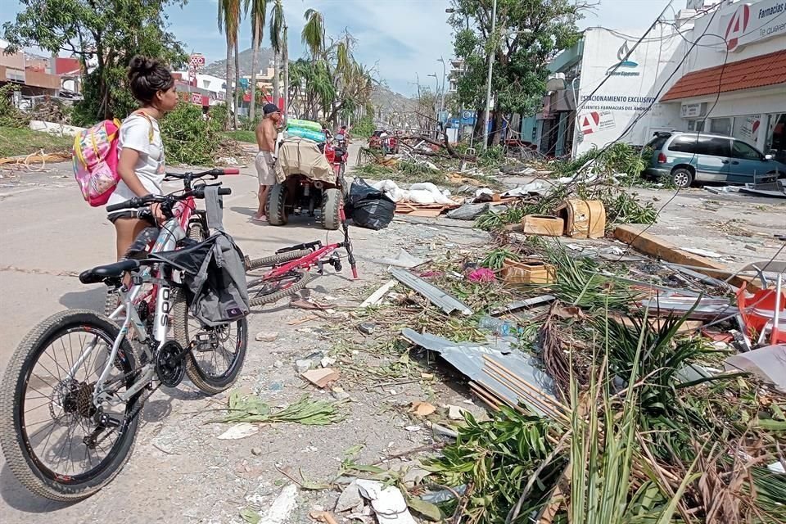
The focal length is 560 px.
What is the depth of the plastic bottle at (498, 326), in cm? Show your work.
Edges: (478, 322), (521, 332)
True span ≈ 35.1 cm
Span in the image = √((521 − 478)² + (332 − 322)²) = 44 px
Depth = focal length × true span / span in the image = 560 × 35.1 / 44 = 446.7 cm
